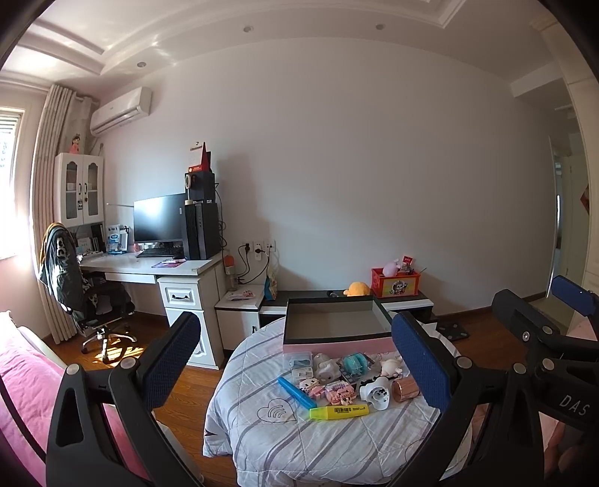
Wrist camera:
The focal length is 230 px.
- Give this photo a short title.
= Bedroom with toys and gripper
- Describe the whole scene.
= A bright bedroom has a white desk with a monitor near the window and an air conditioner high on the wall. In front, small toys and other items lie beside an open box on a surface covered with striped fabric. Dark gripper arms with blue pads frame the view, and part of a pink bed shows on the left.
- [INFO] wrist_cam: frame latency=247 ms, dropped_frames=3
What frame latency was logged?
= 247 ms
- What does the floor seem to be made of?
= Wood or wood-look planks
- What's the distance between the spot at pixel 112,254 and the desk at 149,266 (feet)? Roughly is fine.
= 3
